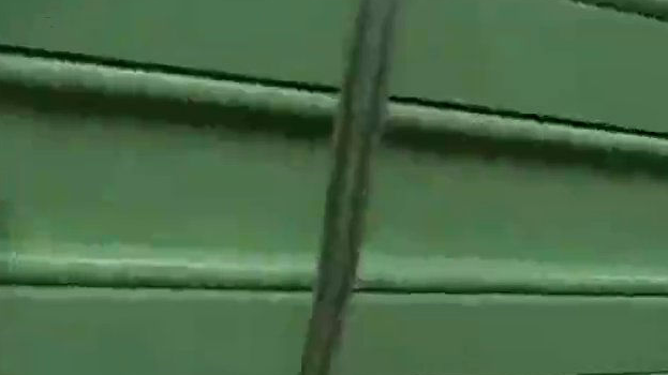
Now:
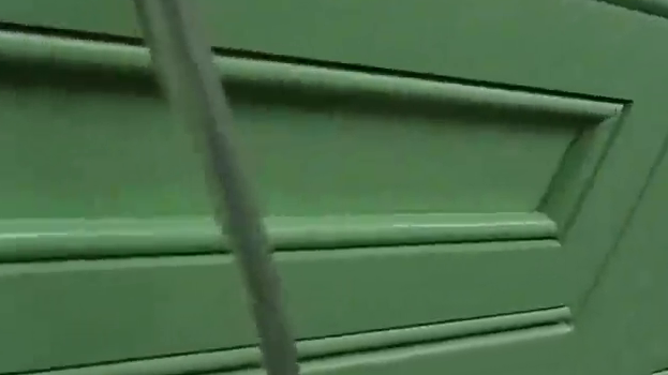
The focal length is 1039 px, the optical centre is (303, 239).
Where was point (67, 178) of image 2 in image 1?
[300, 217]
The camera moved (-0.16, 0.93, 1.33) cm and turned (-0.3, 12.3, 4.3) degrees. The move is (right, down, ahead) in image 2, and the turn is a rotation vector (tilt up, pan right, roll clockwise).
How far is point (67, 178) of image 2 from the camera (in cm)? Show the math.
In image 1: (300, 217)
Lens distortion: small
With the camera's turn undone = (300, 217) rotated by (0.3, -12.3, -4.3) degrees = (72, 220)
Shift in y = 220 - 178 = 42 px
Pixels from centre = 220 - 239 = -19 px
Depth = (focal length * move down - pixels from centre * move ahead) / shift = (1039 * 0.93 - (-19) * 1.33) / 42 = (966.27 - (-25.27)) / 42 = 991.54 / 42 = 23.6 cm
